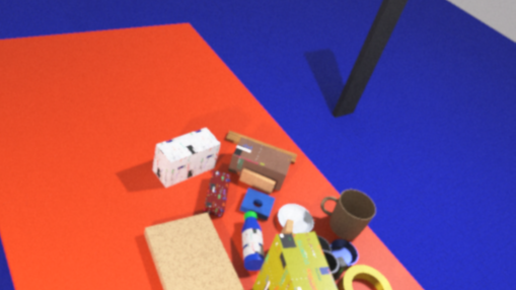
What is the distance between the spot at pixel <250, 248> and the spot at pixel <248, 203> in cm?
14.6 centimetres
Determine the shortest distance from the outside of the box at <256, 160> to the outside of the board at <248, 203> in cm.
4.4 centimetres
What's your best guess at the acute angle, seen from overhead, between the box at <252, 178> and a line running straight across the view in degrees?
21 deg
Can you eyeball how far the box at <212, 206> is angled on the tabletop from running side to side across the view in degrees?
85 deg
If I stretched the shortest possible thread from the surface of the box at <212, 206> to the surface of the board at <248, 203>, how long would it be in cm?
3.8 centimetres
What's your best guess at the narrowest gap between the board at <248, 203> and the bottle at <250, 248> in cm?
1.7 centimetres
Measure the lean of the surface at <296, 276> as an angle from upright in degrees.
89 deg
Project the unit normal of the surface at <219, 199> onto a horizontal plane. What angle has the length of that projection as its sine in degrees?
0 deg
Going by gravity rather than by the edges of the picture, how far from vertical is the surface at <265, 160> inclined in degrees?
89 deg
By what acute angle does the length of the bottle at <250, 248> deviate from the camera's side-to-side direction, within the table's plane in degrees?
85 deg
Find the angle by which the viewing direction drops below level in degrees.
41 deg
